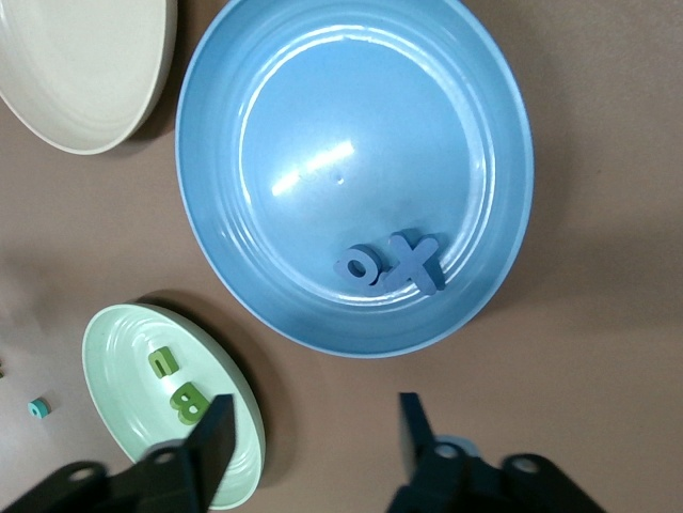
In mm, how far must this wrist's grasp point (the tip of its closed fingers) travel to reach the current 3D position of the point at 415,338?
76

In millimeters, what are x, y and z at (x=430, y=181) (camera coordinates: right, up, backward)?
(43, 38, -205)

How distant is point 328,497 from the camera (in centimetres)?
32.5

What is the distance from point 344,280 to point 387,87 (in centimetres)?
10.9

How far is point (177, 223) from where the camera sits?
0.990 feet

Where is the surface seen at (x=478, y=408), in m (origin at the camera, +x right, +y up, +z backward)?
(0.079, -0.088, -0.241)

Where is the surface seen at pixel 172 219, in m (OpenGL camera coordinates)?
(-0.126, 0.028, -0.303)

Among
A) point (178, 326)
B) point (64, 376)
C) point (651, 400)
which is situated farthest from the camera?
point (64, 376)

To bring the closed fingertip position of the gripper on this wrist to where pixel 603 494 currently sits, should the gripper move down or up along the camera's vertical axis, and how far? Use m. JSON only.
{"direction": "down", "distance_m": 0.069}

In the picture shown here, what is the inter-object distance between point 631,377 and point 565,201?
9.3 cm

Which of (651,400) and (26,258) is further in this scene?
(26,258)

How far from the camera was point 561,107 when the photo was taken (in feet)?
0.578

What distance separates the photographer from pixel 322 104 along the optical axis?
0.711ft

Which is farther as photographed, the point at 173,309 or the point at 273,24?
the point at 173,309

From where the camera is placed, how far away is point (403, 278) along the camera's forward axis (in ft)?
0.723

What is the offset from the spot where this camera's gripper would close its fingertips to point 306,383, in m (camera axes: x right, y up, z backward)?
(-0.016, -0.030, -0.132)

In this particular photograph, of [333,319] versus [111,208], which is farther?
[111,208]

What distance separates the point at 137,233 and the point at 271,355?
0.145 metres

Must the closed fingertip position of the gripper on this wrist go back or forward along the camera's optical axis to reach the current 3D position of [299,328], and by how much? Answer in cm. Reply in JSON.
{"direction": "forward", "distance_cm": 9.2}

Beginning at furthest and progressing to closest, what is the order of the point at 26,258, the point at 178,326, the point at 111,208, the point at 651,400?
the point at 26,258 → the point at 111,208 → the point at 178,326 → the point at 651,400

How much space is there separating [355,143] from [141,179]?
0.178 metres

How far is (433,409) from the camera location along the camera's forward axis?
0.836 ft

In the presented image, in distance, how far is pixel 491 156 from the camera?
18.5cm

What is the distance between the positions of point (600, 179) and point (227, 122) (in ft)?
0.642

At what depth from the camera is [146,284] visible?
1.119 feet

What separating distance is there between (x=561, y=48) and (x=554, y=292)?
0.109 metres

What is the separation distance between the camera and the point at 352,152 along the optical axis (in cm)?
21.9
